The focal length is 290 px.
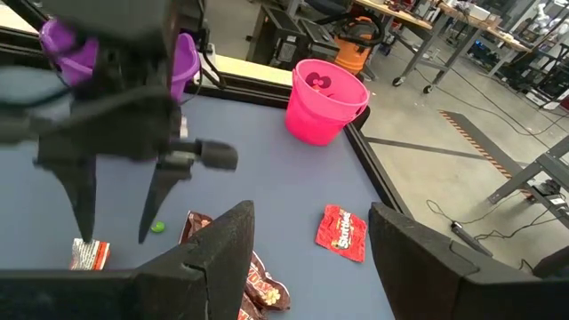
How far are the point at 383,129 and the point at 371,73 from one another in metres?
1.201

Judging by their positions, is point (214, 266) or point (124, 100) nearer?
point (214, 266)

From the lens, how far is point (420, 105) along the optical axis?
3375 millimetres

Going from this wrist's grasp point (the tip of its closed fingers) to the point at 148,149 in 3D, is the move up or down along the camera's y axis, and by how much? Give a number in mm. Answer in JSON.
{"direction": "up", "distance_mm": 27}

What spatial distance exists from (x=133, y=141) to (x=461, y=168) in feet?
9.680

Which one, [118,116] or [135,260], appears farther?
[135,260]

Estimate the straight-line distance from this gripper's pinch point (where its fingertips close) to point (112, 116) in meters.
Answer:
0.138

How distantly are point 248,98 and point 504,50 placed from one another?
21.696 feet

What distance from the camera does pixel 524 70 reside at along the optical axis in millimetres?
5319

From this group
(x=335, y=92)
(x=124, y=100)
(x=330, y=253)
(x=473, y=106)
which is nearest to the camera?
(x=124, y=100)

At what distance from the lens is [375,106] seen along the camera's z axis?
291.7 centimetres

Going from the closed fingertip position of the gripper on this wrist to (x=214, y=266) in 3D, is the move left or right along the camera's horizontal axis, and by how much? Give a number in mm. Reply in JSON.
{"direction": "left", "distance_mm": 26}

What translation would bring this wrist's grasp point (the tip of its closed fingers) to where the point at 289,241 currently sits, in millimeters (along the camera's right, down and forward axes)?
(-7, 89, 280)

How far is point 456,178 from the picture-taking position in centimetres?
244.5

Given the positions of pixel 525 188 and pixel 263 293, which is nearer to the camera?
pixel 263 293

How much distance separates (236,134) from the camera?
19.94 inches

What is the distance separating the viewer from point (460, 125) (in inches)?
132.42

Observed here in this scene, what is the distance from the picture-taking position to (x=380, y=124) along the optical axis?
2.667m

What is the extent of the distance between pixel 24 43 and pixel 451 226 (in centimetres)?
221.6

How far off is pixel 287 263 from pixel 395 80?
11.898 ft

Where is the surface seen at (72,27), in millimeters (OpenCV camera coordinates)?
(-111, -70, 147)

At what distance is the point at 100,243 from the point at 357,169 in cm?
43.7

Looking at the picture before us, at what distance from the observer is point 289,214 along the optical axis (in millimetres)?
422

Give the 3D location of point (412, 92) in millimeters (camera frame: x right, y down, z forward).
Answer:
(1597, -877, 3620)

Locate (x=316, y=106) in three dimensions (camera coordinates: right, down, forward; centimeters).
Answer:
(5.0, -9.6, 49.2)

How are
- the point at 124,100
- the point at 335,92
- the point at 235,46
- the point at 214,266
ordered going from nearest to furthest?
the point at 214,266 → the point at 124,100 → the point at 335,92 → the point at 235,46

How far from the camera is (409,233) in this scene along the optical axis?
7.8 cm
